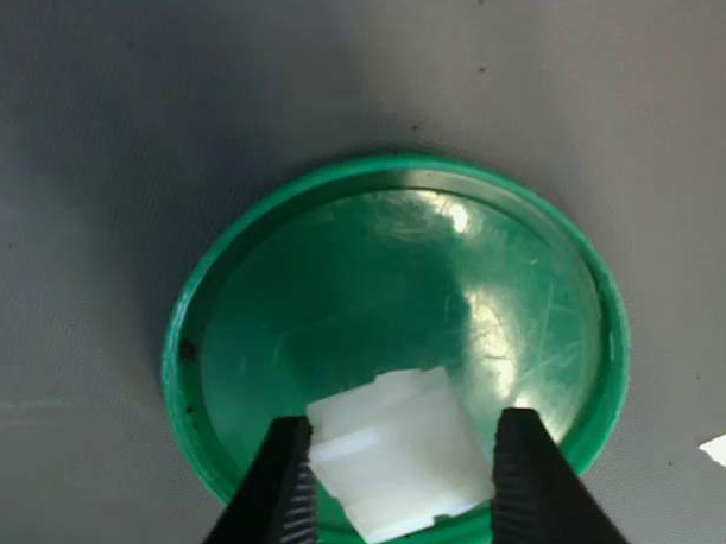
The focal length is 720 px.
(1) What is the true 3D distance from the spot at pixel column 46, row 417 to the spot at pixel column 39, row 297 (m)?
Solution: Best guess: 0.024 metres.
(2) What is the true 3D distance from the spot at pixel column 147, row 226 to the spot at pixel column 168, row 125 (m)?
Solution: Best guess: 0.018 metres.
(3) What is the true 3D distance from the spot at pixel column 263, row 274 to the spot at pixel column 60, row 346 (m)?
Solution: Best guess: 0.037 metres.
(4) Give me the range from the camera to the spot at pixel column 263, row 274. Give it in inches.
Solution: Approximately 5.2 inches.
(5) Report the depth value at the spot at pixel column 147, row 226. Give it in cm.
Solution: The spot at pixel column 147, row 226 sits about 12.6 centimetres away.
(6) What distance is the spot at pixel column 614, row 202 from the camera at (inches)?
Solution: The depth is 5.3 inches.
